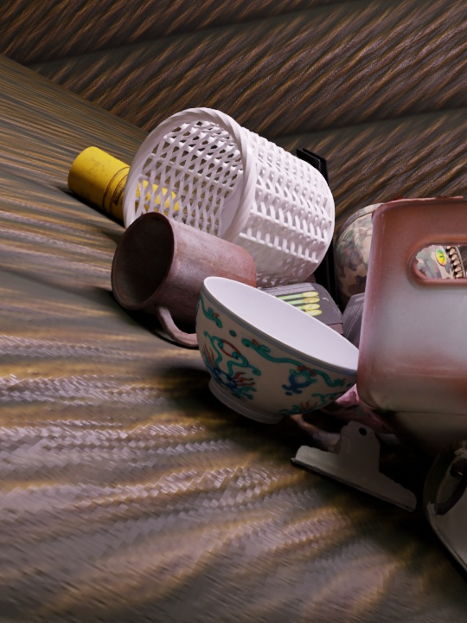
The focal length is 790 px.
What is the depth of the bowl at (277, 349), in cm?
62.2
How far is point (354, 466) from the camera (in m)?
0.57
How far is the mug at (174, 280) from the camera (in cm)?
72.6
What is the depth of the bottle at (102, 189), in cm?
106.4
